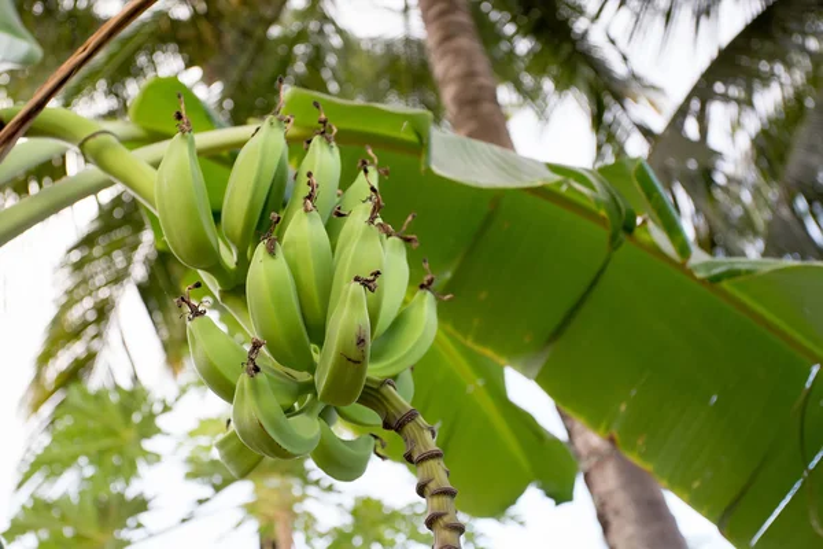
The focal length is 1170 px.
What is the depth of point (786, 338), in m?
1.420
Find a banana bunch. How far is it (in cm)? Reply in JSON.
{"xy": [296, 295], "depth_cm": 99.4}
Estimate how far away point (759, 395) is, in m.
1.446
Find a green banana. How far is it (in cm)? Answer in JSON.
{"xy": [185, 202], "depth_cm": 101.5}
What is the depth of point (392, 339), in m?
1.053
